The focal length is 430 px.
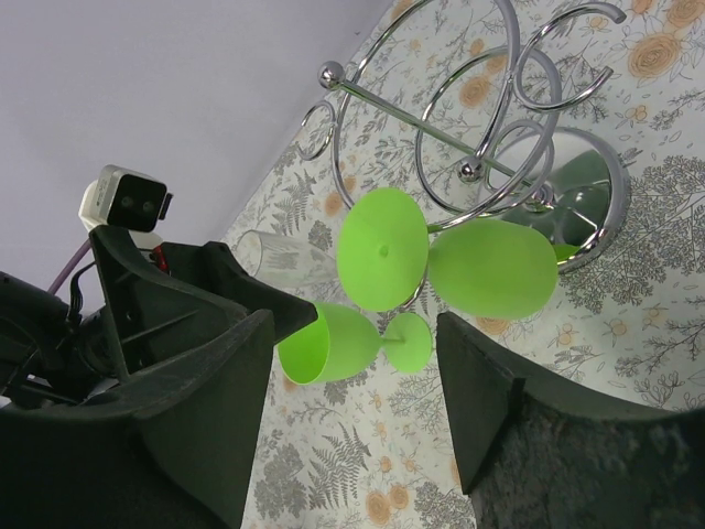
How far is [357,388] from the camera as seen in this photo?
0.592 metres

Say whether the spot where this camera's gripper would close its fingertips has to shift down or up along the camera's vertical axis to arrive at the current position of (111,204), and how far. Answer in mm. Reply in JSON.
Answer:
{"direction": "up", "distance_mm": 64}

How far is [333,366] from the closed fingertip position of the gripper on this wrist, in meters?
0.266

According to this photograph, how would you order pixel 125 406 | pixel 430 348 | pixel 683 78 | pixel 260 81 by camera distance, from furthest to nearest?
pixel 260 81
pixel 430 348
pixel 683 78
pixel 125 406

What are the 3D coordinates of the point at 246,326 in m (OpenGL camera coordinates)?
(-0.033, -0.017, -0.128)

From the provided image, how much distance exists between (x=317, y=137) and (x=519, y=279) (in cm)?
50.5

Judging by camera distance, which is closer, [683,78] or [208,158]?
[683,78]

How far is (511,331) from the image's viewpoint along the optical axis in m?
0.448

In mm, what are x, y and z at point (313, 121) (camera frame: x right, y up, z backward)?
(-74, 253, -738)

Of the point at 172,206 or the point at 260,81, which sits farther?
the point at 172,206

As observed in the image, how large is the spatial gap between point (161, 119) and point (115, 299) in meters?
0.517

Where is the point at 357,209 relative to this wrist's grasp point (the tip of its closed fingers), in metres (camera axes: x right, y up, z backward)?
(0.001, 0.057, -0.130)

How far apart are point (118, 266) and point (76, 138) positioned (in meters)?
0.518

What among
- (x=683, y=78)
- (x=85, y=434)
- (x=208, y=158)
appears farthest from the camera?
(x=208, y=158)

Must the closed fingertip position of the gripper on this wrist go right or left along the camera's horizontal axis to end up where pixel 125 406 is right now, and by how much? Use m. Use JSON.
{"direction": "left", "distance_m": 0.038}

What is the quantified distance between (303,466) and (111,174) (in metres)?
0.515

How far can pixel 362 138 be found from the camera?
0.643m

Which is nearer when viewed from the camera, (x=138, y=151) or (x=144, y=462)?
(x=144, y=462)

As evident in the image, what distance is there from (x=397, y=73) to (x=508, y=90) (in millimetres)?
458

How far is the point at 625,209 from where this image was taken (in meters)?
0.382

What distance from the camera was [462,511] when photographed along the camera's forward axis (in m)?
0.462

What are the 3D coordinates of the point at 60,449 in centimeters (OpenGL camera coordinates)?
(-3.3, -2.0, -4.8)

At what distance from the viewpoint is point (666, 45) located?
0.377 metres

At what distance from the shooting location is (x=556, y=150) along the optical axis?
42.0 cm

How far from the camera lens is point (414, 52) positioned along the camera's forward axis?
591mm

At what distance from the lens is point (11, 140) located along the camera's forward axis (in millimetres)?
615

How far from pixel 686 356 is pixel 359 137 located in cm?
48.5
